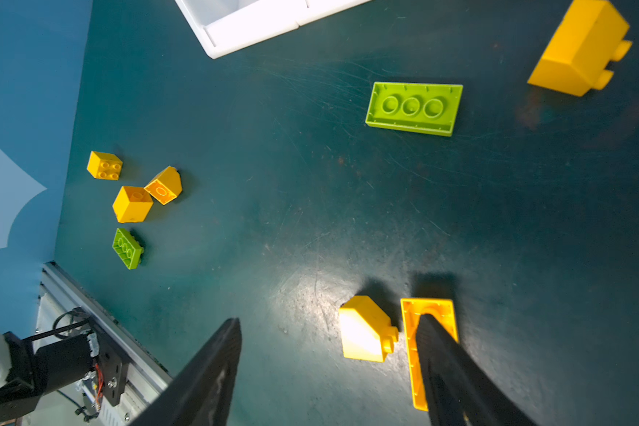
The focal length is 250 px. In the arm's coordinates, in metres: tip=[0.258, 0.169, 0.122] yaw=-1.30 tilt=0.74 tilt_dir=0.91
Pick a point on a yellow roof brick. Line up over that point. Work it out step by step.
Yellow roof brick: pixel (581, 50)
Going straight down, the gripper lands at: (392, 284)
Offset right in the image: about 0.107 m
Offset up in the image: about 0.129 m
Image right, in the arm's axes = (cos(yaw), sin(yaw)) = (cos(-1.30), sin(-1.30)) = (0.267, -0.964)
Image up, in the arm's axes = (-sin(yaw), cos(yaw)) = (0.964, 0.267)
Move = offset right * image right + offset up * image up = 0.107 * (0.267, -0.964) + 0.129 * (0.964, 0.267) = (0.153, -0.069) m
Goal = tip + move = (0.258, 0.169) + (0.153, -0.069) = (0.411, 0.100) m
Distance to move = sqrt(0.153^2 + (-0.069)^2) = 0.168 m
Lined up before moving (within 0.02 m)? 0.168 >= 0.02, so no
